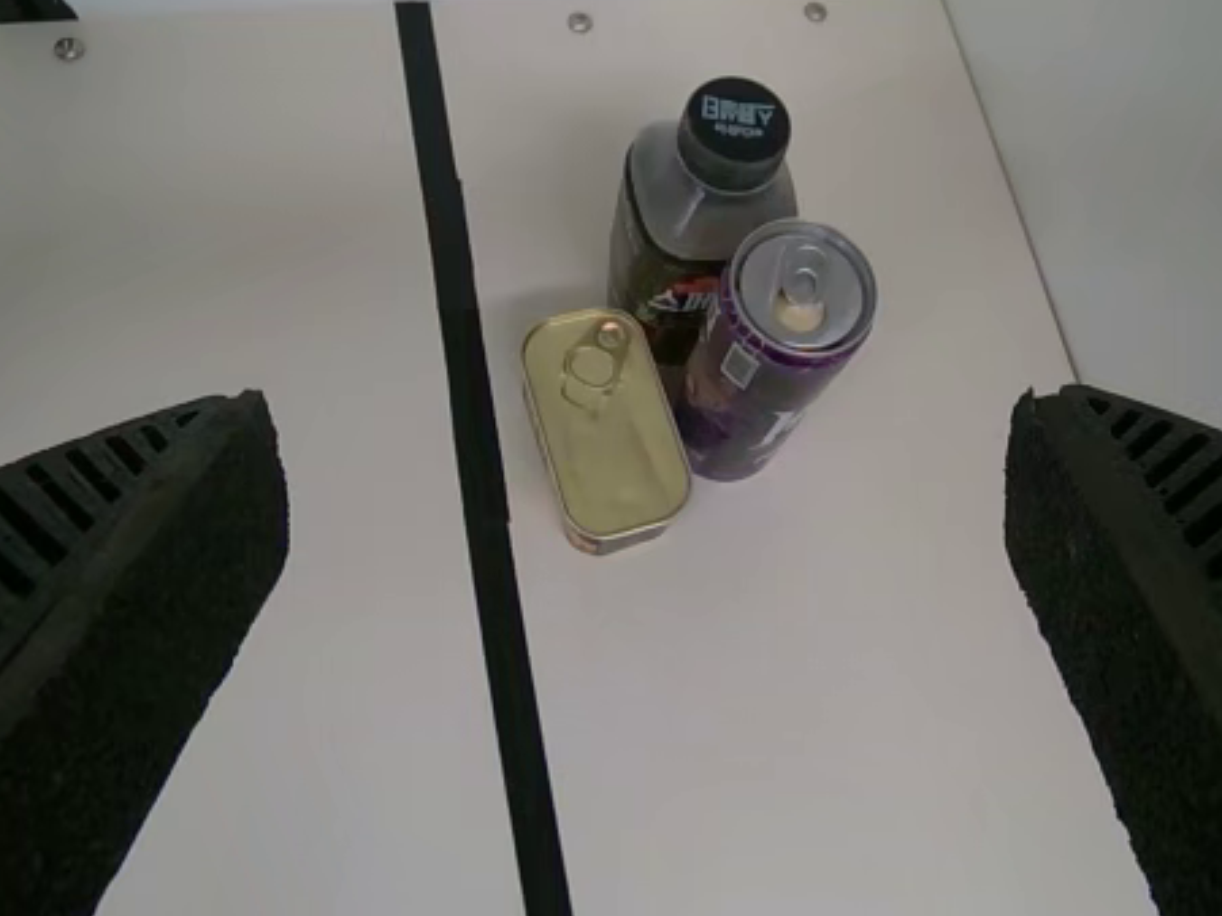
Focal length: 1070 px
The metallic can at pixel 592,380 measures 5.6 centimetres across.
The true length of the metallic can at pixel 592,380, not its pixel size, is 10.3 centimetres.
